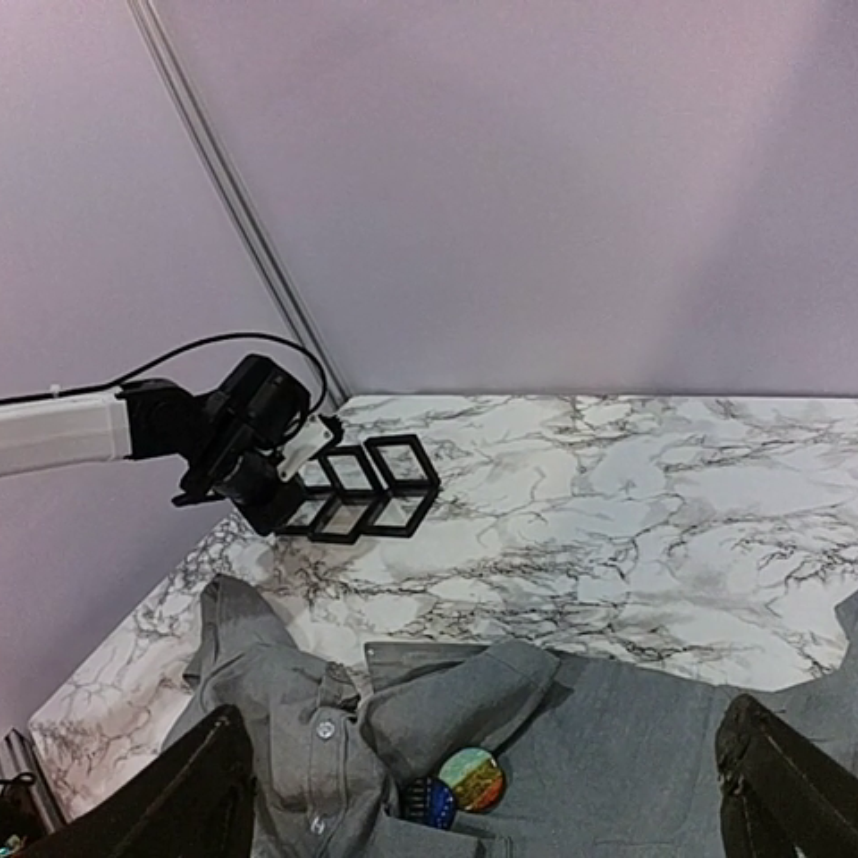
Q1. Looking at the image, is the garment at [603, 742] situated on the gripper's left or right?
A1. Right.

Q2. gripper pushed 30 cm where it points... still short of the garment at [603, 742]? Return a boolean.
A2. False

